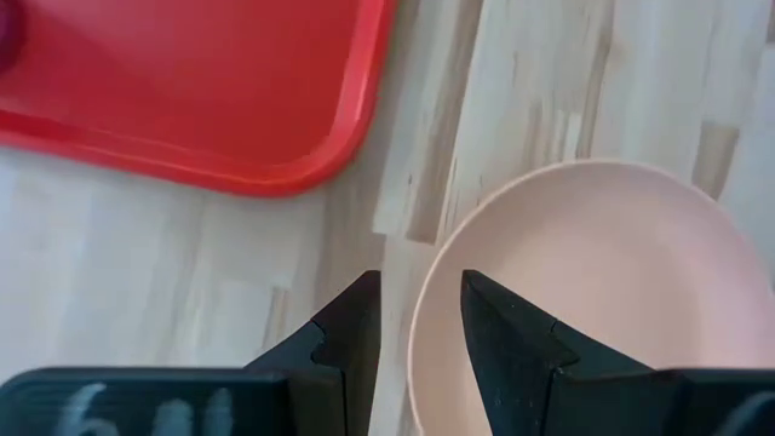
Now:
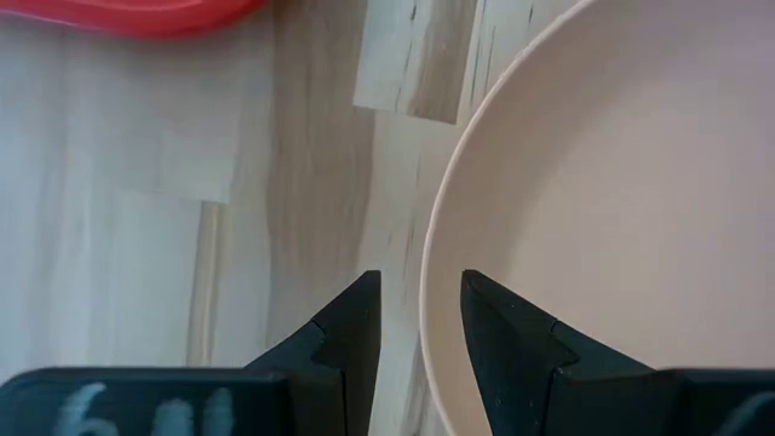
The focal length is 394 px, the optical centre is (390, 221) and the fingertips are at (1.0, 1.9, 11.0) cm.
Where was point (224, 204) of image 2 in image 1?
[288, 290]
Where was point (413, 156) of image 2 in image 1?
[408, 264]
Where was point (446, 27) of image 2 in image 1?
[430, 188]
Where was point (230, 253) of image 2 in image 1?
[288, 322]
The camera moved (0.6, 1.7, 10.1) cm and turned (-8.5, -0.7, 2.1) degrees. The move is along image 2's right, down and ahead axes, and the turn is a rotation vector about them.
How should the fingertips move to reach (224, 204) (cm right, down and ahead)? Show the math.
Match in image 1: (288, 290)
Lens distortion: small
With the camera's turn undone = (288, 290) rotated by (8.5, 0.7, -2.1) degrees = (296, 234)
Disparity in x = 296 − 224 = 72 px
Pixels from centre = 296 − 390 = -94 px
Depth = (focal length × move right − pixels from centre × move ahead) ÷ disparity = (394 × 0.6 − (-94) × 10.1) ÷ 72 = (236.4 − (-949.4)) ÷ 72 = 1185.8 ÷ 72 = 16.5 cm
Right of the camera = (x − centre x) × depth ÷ focal length = (224 − 390) × 16.5 ÷ 394 = -7.0 cm
Down from the camera = (y − centre y) × depth ÷ focal length = (204 − 221) × 16.5 ÷ 394 = -0.7 cm
Offset = (right, down, depth) − fingertips = (-7.0, -0.7, 16.5) − (1.0, 1.9, 11.0) = (-8.0, -2.6, 5.5) cm
Between the fingers? no
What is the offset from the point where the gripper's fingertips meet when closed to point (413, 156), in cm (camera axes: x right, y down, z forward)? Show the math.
Match in image 1: (408, 264)
Lens distortion: small
With the camera's turn undone = (408, 264) rotated by (8.5, 0.7, -2.1) degrees = (413, 205)
Disparity in y = 205 − 156 = 49 px
Pixels from centre = 205 − 221 = -16 px
Depth = (focal length × move down − pixels from centre × move ahead) ÷ disparity = (394 × 1.7 − (-16) × 10.1) ÷ 49 = (669.8 − (-161.6)) ÷ 49 = 831.4 ÷ 49 = 17.0 cm
Right of the camera = (x − centre x) × depth ÷ focal length = (413 − 390) × 17.0 ÷ 394 = 1.0 cm
Down from the camera = (y − centre y) × depth ÷ focal length = (156 − 221) × 17.0 ÷ 394 = -2.8 cm
Offset = (right, down, depth) − fingertips = (1.0, -2.8, 17.0) − (1.0, 1.9, 11.0) = (0.0, -4.7, 6.0) cm
Between the fingers? no
